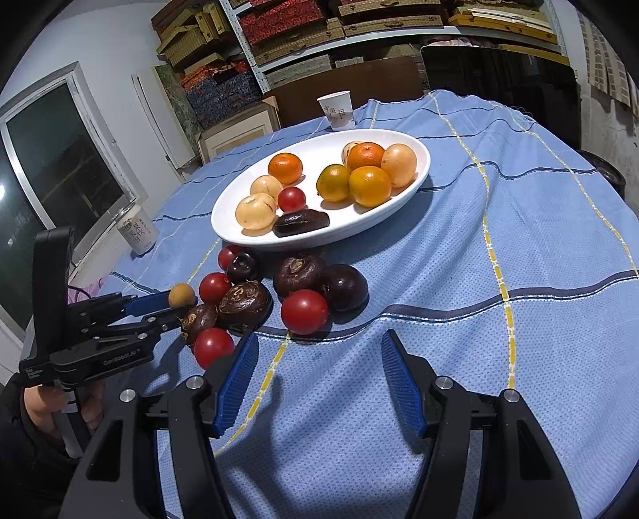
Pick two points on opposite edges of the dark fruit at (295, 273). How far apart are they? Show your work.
Physical size ≈ 3.9 cm
Edge pixels: (273, 280), (324, 266)
Apparent size = √((324 - 273)² + (280 - 266)²) = 53 px
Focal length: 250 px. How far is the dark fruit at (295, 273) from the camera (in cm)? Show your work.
Distance = focal length · physical size / apparent size = 250 · 3.9 / 53 = 18.4 cm
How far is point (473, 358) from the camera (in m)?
0.107
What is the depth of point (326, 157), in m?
0.333
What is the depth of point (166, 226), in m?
0.407
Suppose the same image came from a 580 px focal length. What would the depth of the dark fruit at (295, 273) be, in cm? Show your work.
Distance = focal length · physical size / apparent size = 580 · 3.9 / 53 = 42.7 cm
